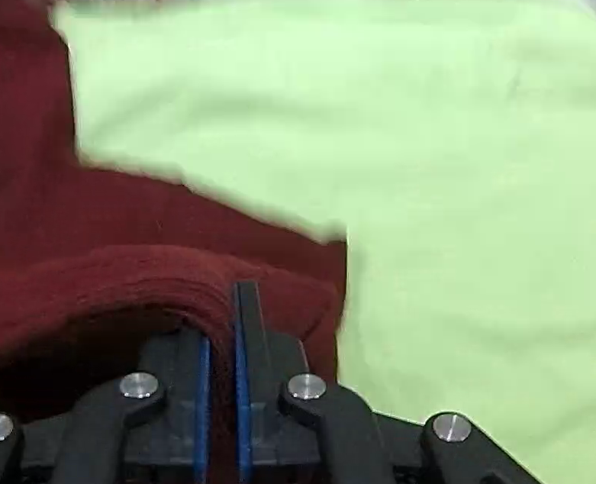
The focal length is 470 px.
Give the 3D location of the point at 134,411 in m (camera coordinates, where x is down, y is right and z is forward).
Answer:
(0.029, -0.026, 0.071)

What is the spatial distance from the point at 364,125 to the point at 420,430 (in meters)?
0.30

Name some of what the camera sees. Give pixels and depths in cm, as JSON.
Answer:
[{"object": "sheet", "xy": [453, 168], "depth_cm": 33.1}]

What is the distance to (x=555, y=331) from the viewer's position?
0.24 meters

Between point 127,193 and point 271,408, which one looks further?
point 127,193

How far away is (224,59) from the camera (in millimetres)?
390

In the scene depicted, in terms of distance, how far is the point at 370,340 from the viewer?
23.4 cm

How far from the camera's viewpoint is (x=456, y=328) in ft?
0.79

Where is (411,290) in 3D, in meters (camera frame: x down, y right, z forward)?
(0.028, 0.064, 0.256)

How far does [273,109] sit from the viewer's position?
35.7 cm

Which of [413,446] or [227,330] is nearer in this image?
[413,446]

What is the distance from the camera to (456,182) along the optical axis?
0.32 metres

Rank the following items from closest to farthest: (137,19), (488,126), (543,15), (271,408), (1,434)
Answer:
(1,434)
(271,408)
(488,126)
(137,19)
(543,15)

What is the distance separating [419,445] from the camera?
0.07 meters

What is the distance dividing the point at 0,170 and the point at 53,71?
114 mm

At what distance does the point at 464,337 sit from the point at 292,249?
10.9cm

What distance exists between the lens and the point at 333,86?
0.38 meters

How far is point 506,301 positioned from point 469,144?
14.8 centimetres
